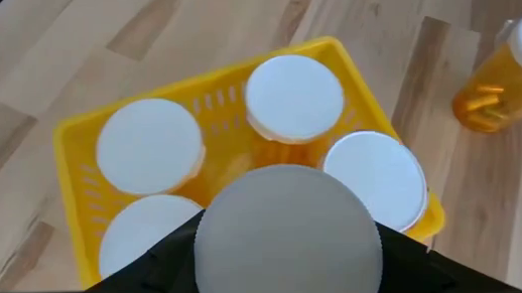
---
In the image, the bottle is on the right.
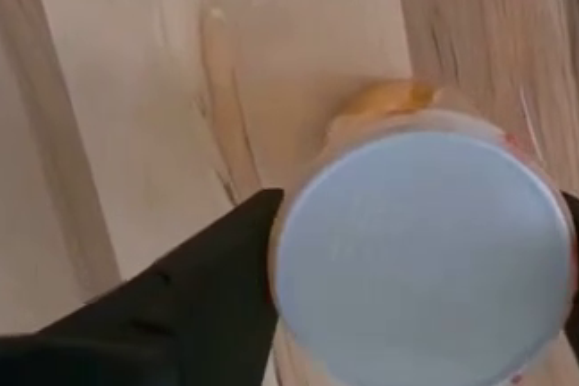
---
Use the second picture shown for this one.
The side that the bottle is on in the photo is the right.
